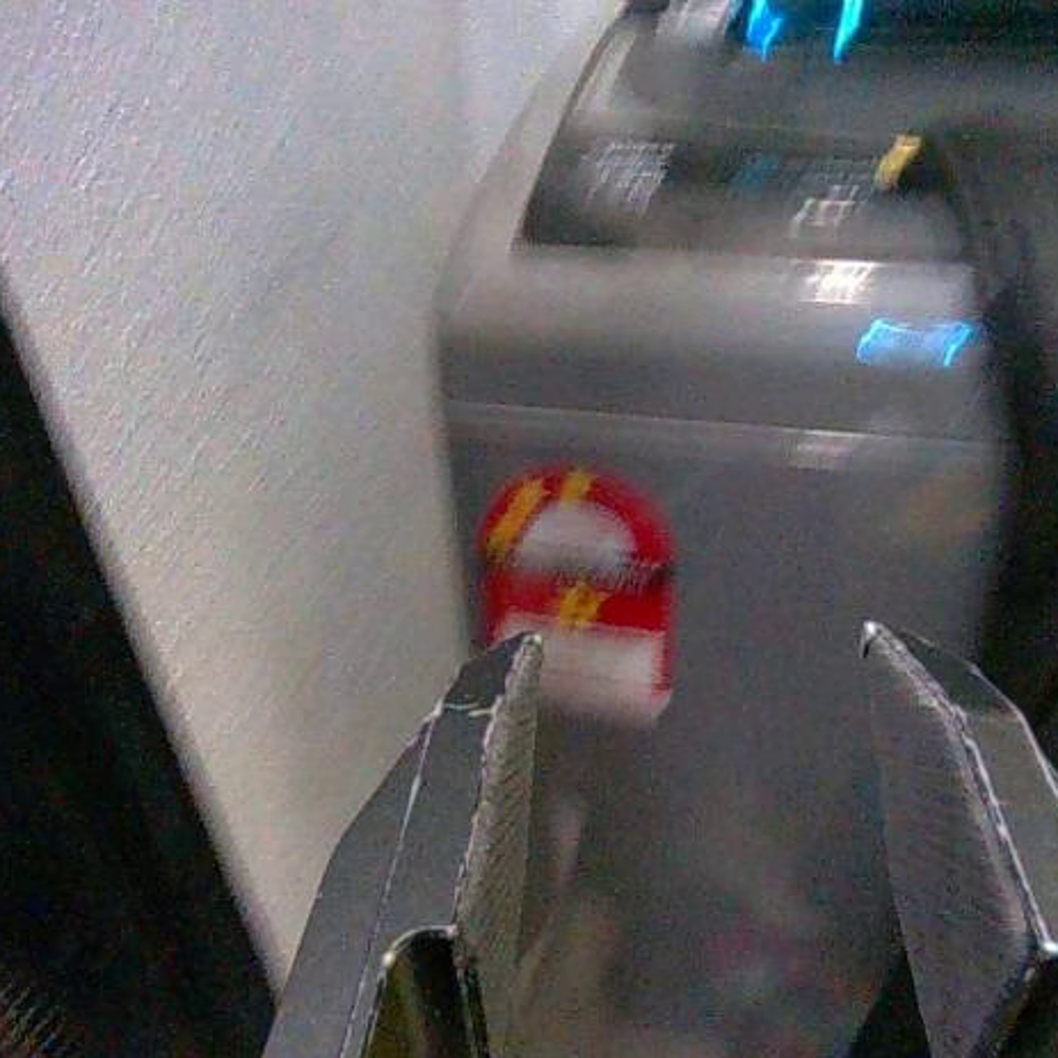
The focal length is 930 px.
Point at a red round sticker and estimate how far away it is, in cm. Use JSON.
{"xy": [574, 549], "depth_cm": 36.3}
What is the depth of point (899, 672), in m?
0.098
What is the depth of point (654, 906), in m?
0.491
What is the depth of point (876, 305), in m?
0.299
